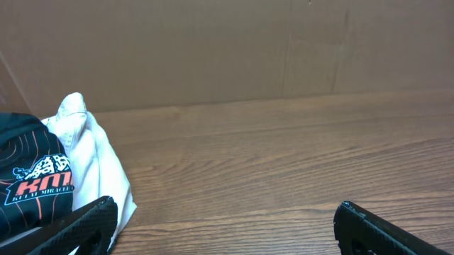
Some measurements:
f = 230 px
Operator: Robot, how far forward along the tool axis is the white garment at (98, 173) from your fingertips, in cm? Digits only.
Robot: 17.7
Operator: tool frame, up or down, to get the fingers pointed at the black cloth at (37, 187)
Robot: down
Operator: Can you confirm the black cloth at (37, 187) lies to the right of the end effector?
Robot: no
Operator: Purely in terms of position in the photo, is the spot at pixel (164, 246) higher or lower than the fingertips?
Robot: lower
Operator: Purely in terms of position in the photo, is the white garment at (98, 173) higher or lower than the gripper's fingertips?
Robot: higher
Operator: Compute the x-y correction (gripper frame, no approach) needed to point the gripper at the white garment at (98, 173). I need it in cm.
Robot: 17.3 left and 11.7 down
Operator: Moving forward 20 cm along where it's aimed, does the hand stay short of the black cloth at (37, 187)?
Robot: no
